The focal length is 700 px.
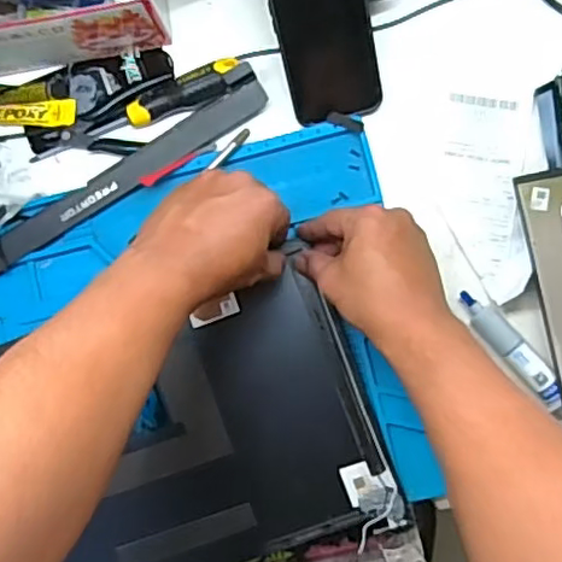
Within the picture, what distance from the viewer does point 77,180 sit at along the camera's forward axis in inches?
24.73

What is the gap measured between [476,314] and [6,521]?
401mm

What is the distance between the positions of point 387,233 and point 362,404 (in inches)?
6.26

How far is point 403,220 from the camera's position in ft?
1.673

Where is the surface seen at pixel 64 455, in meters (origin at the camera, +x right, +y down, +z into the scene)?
(-0.103, 0.083, 0.332)

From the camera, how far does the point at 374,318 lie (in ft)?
1.595

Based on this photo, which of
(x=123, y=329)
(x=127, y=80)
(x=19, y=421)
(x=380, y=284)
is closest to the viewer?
(x=19, y=421)

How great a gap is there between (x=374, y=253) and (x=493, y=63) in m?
0.233

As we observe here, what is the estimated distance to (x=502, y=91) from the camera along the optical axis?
0.601 m

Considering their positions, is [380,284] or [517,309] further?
[517,309]

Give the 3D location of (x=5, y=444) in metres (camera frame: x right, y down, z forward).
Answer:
(-0.126, 0.074, 0.316)

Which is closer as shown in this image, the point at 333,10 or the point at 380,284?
the point at 380,284

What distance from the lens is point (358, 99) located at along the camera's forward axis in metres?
0.592

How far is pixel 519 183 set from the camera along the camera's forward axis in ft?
1.853

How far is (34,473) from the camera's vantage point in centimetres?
31.5

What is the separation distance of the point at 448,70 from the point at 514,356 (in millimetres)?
245

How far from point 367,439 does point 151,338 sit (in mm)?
238

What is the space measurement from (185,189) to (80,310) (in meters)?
0.137

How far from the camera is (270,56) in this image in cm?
59.4

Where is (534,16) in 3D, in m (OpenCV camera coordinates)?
(0.214, -0.224, 0.603)

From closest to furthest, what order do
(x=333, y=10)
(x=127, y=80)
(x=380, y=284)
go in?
(x=380, y=284), (x=333, y=10), (x=127, y=80)

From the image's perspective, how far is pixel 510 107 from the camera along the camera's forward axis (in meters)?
0.599

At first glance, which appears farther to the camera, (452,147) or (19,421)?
(452,147)
